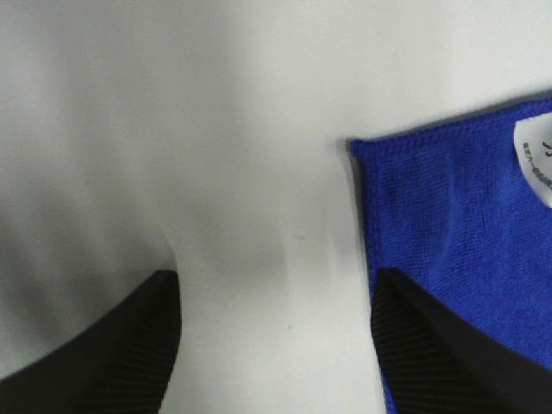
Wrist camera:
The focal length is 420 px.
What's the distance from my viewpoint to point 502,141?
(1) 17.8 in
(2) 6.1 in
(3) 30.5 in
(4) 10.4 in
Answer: 2
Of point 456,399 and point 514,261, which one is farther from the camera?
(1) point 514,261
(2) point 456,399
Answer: 1
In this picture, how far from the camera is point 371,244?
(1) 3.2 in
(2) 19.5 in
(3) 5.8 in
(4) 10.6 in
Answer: 3
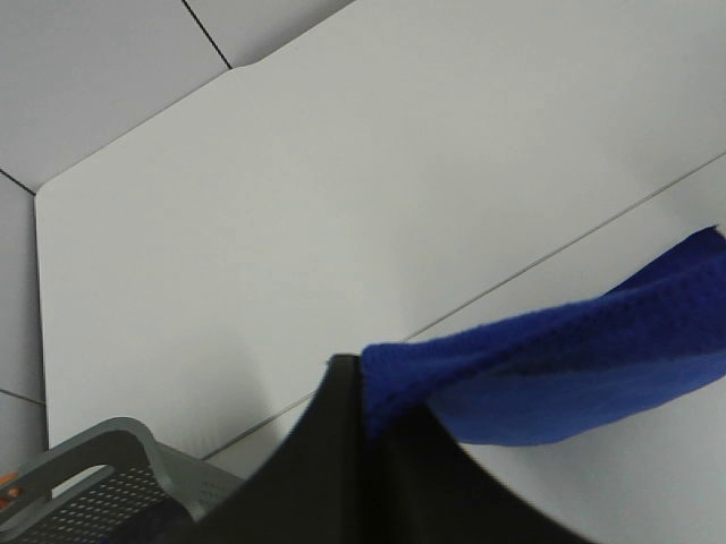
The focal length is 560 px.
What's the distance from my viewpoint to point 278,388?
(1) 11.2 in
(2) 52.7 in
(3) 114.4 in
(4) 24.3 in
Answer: 4
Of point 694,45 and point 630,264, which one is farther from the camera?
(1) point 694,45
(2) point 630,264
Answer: 1
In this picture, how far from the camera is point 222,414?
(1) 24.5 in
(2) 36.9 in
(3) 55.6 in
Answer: 1
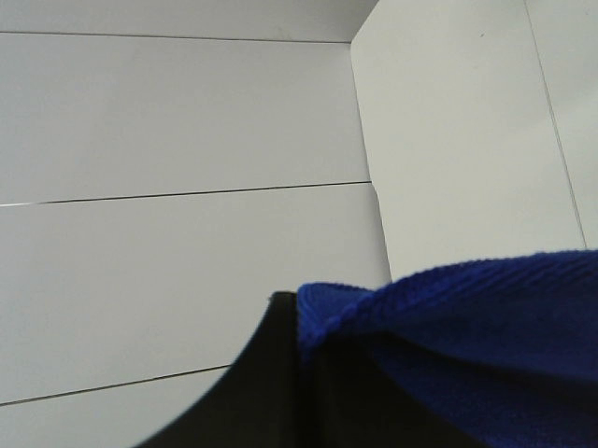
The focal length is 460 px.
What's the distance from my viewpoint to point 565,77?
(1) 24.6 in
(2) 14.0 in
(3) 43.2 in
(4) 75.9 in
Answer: 1
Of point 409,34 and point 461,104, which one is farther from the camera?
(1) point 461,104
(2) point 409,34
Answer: 2
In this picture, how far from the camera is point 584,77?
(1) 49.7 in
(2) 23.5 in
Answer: 2
